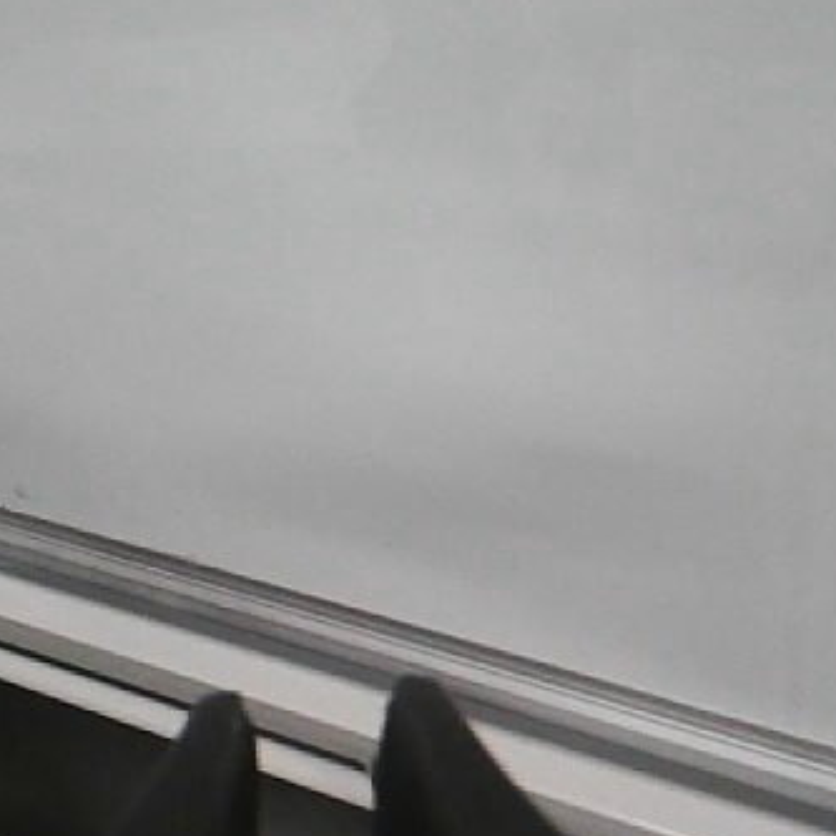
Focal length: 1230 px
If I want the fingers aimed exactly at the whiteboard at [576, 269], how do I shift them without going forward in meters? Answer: 0.039 right / 0.030 up
